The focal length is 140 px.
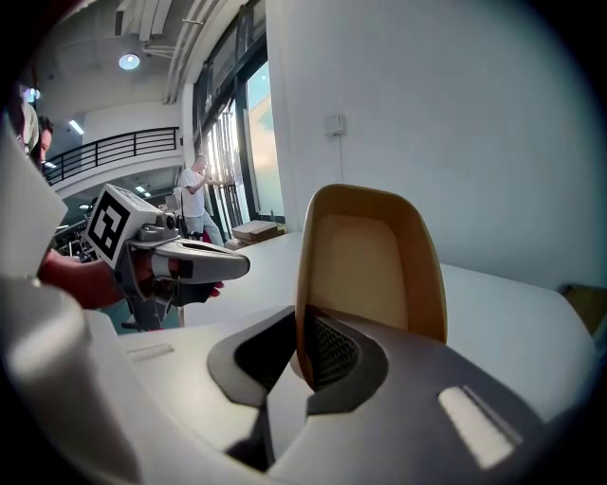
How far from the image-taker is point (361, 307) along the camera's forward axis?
0.416ft

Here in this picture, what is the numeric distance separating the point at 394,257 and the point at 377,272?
2.8 cm

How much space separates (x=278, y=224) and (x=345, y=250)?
753 millimetres

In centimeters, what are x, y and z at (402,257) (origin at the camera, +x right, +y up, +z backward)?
(11.1, -2.0, -14.1)

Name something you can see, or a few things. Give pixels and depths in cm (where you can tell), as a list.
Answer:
- person [196, 195]
- container [376, 265]: 14.0 cm

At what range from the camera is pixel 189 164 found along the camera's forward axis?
2.657 metres

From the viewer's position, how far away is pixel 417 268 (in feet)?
0.414

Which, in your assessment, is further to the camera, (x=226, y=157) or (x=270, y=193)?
(x=226, y=157)

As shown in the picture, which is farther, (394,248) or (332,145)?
(332,145)

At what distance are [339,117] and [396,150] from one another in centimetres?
26.9

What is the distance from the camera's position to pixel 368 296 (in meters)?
0.130

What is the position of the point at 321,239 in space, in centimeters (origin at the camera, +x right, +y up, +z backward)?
(1.8, 0.0, -14.9)

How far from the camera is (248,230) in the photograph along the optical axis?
768 millimetres

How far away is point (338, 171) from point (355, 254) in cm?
53.3

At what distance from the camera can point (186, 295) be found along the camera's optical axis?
0.504ft

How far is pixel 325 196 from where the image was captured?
145mm

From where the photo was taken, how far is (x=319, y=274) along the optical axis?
0.138 metres

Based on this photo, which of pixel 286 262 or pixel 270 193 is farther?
pixel 270 193
